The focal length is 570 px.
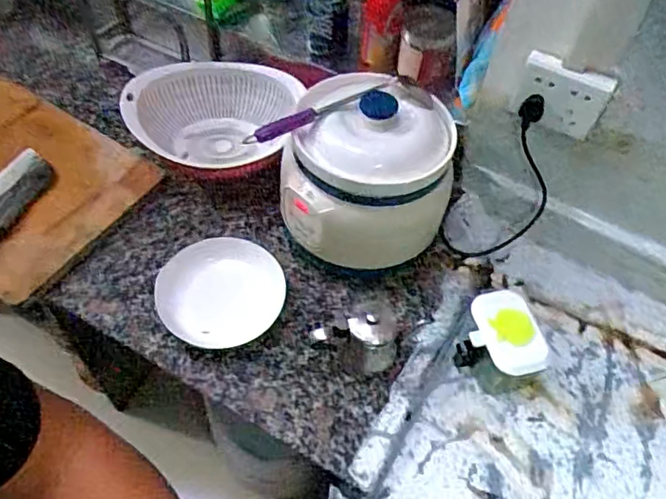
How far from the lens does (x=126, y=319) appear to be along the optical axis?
2.489ft

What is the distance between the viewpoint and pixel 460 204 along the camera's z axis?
907 mm

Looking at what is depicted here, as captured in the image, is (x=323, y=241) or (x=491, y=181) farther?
(x=491, y=181)

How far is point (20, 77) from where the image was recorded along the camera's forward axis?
1.000 meters

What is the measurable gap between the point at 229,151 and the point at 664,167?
2.089 ft

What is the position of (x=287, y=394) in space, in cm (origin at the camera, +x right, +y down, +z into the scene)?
(-5.8, 18.5, 72.3)

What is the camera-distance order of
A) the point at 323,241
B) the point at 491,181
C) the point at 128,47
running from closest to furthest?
the point at 323,241 → the point at 491,181 → the point at 128,47

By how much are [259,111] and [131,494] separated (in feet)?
2.182

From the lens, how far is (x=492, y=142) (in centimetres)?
82.0

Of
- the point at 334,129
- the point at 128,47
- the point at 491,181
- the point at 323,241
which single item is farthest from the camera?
the point at 128,47

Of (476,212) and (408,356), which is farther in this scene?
(476,212)

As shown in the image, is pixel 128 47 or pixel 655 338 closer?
pixel 655 338

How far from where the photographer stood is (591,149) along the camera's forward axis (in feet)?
2.451

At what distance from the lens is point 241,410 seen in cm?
71.1

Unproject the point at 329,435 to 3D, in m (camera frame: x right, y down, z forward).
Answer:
(-0.004, 0.228, 0.695)

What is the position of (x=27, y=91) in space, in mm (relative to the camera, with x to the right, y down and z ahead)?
(-527, -273, 978)

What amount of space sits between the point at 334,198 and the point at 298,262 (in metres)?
0.148

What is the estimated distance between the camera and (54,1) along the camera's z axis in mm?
1011

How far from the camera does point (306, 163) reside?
707 millimetres

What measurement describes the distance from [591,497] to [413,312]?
31.2 centimetres

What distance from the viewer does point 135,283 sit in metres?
0.789

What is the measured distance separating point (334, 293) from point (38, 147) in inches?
20.26

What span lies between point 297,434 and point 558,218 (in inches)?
19.15
